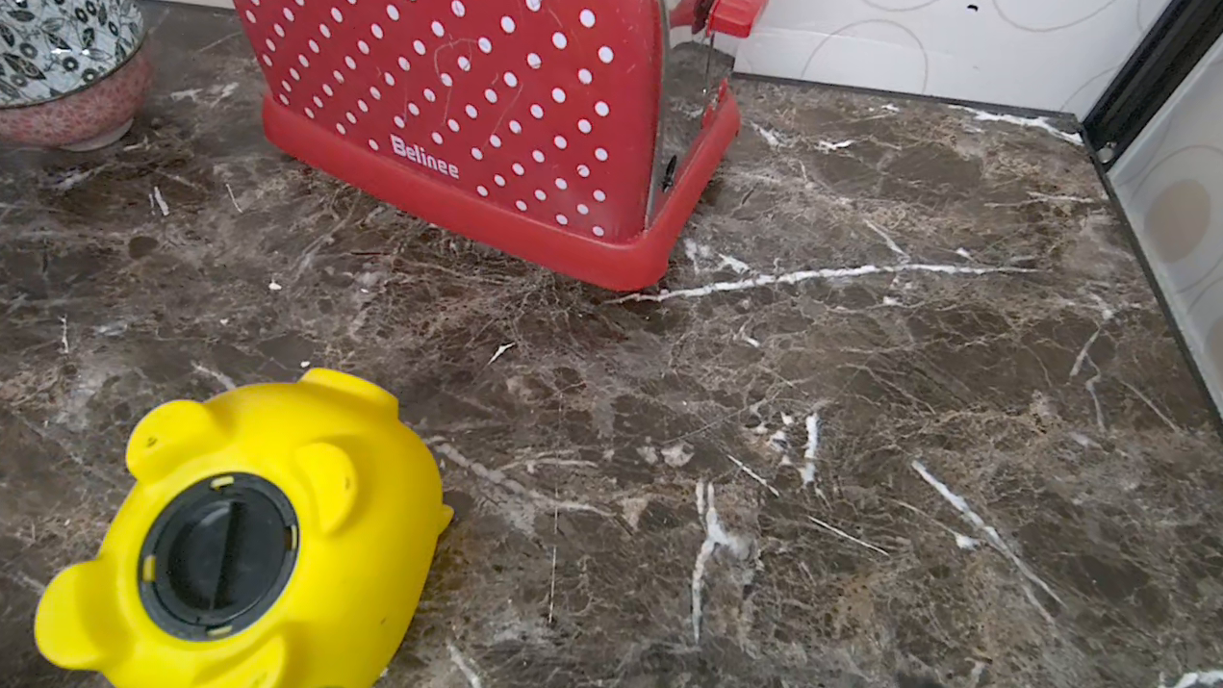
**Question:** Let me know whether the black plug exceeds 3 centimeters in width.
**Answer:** yes

